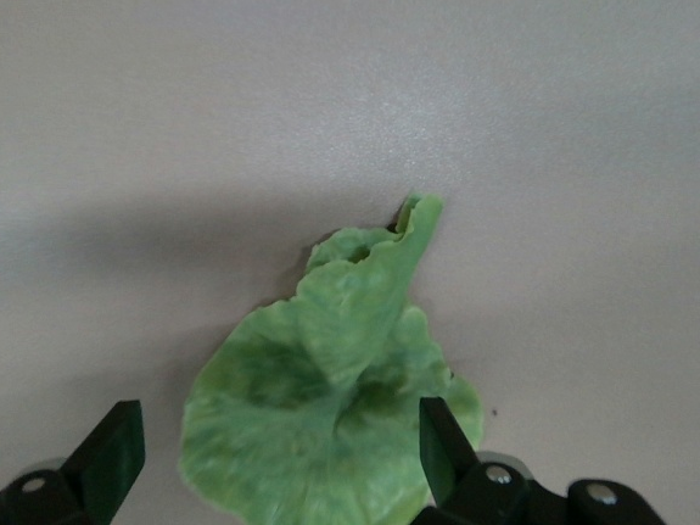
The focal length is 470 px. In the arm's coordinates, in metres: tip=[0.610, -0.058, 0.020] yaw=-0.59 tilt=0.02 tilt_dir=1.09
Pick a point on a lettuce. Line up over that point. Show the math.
Lettuce: at (335, 417)
Spot straight below the gripper: (285, 379)
Error right in the picture: about 0.019 m
Error up in the picture: about -0.016 m
Picture right, in the arm's axes = (cos(yaw), sin(yaw)) = (cos(-0.59), sin(-0.59)) = (0.831, -0.556)
Picture up, in the arm's axes = (-sin(yaw), cos(yaw)) = (0.556, 0.831)
Move = error right * picture right + error up * picture up = 0.019 * (0.831, -0.556) + (-0.016) * (0.556, 0.831) = (0.007, -0.024) m
Target = tip + move = (0.610, -0.058) + (0.007, -0.024) = (0.617, -0.082) m
Distance to move = sqrt(0.007^2 + (-0.024)^2) = 0.025 m
Lined up to begin with (within 0.02 m)? 0.025 >= 0.02, so no
